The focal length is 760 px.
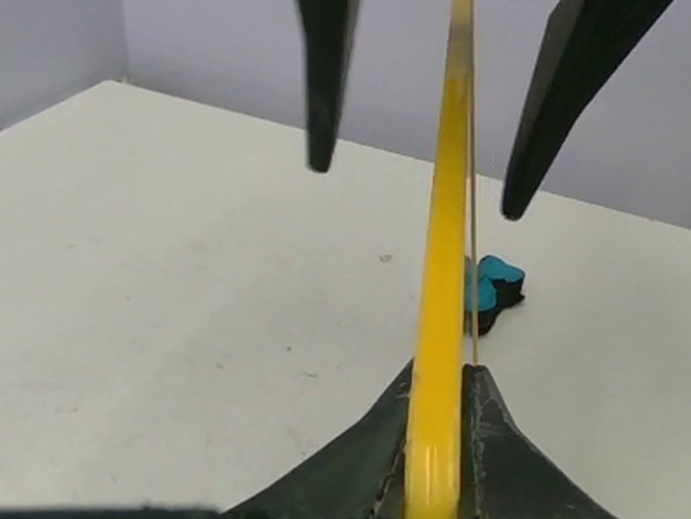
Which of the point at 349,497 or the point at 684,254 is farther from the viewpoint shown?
the point at 684,254

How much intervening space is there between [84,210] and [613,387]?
1.421 ft

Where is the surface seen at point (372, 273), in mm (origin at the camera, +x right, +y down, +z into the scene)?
(23, 11, 594)

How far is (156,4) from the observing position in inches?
33.28

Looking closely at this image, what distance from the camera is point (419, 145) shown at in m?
0.789

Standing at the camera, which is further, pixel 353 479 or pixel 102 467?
pixel 102 467

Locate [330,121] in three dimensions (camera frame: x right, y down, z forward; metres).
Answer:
(-0.003, -0.036, 0.203)

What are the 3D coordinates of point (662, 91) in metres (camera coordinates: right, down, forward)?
(0.293, -0.156, 0.669)

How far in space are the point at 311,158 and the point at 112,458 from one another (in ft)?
0.933

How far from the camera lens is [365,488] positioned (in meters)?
0.085

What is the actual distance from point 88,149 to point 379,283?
31.6 centimetres

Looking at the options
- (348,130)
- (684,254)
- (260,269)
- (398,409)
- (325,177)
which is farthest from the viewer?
(348,130)

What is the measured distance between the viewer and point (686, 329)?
0.551 m

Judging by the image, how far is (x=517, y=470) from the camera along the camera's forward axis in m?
0.087

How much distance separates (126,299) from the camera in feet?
1.814

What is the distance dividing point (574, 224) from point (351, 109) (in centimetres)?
26.9

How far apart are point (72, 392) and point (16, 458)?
0.174 feet

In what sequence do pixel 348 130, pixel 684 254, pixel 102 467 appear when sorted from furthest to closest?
pixel 348 130 > pixel 684 254 > pixel 102 467

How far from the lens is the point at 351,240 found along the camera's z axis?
24.82 inches

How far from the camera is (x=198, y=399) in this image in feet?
1.560

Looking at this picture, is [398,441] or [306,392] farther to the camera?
[306,392]

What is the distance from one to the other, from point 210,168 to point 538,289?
0.319 meters

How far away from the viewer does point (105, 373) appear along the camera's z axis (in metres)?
0.490
